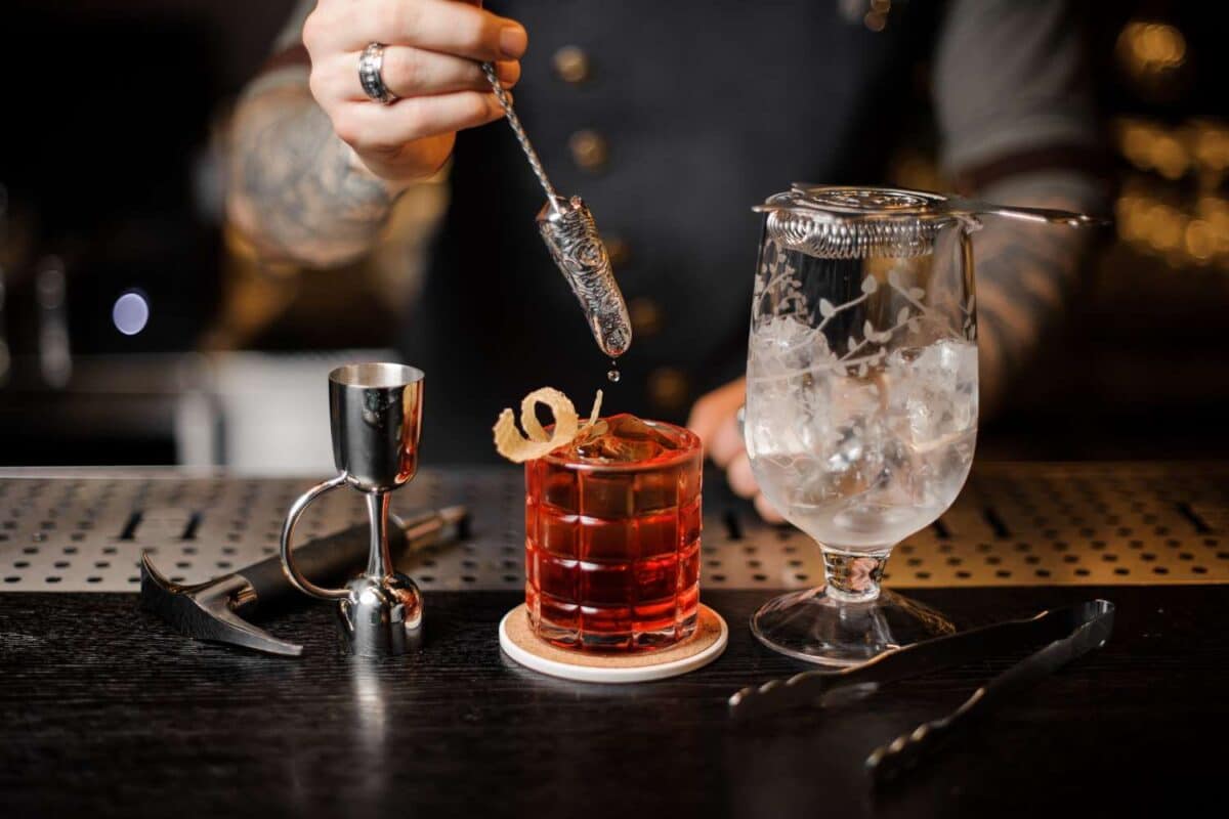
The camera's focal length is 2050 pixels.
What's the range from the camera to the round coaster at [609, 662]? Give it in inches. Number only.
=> 35.0
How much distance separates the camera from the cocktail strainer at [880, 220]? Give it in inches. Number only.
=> 34.0
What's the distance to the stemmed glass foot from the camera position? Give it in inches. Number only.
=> 36.6
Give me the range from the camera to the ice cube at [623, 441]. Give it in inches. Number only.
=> 36.0
